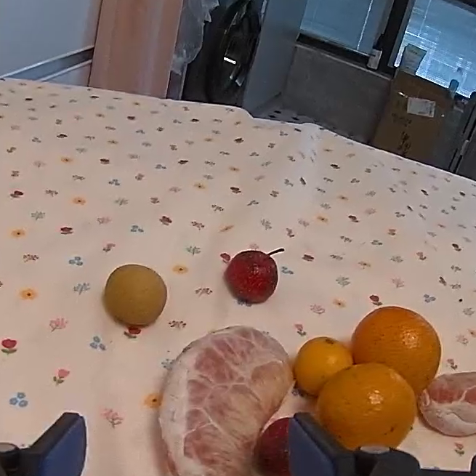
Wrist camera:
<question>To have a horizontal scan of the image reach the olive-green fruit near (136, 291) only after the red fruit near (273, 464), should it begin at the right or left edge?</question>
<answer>right</answer>
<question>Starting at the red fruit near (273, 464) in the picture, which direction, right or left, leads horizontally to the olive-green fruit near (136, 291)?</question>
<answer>left</answer>
